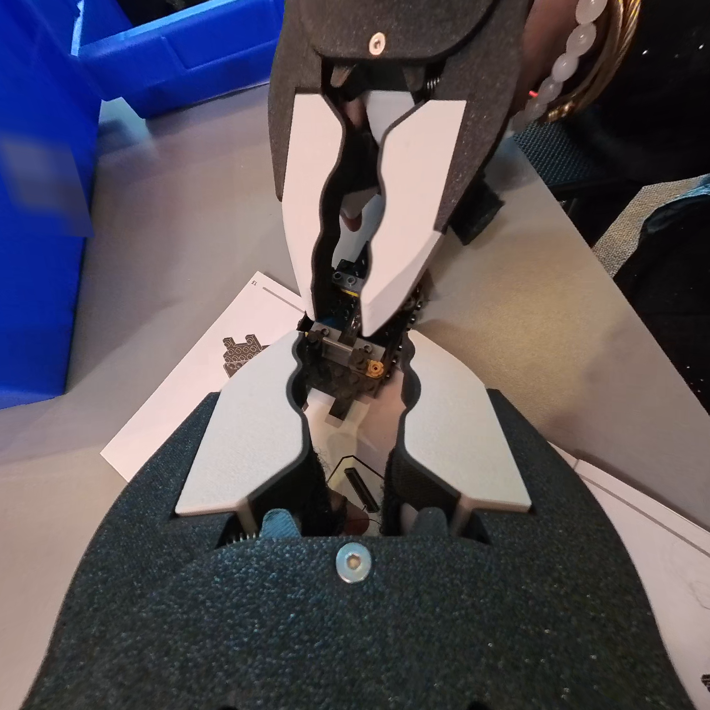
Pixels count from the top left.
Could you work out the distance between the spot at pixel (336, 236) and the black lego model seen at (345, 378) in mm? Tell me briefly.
I'd say 67 millimetres.
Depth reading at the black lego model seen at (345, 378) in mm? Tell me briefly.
Maybe 145 millimetres.
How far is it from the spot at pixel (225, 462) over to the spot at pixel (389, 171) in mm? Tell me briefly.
Best guess: 113 millimetres.
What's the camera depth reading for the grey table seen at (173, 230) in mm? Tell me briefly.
Maybe 205 millimetres.
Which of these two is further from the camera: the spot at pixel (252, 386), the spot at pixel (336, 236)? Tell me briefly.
I think the spot at pixel (336, 236).
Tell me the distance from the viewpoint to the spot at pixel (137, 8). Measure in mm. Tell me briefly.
The camera is 274 millimetres from the spot at pixel (137, 8).
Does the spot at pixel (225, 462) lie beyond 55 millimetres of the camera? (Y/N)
Y
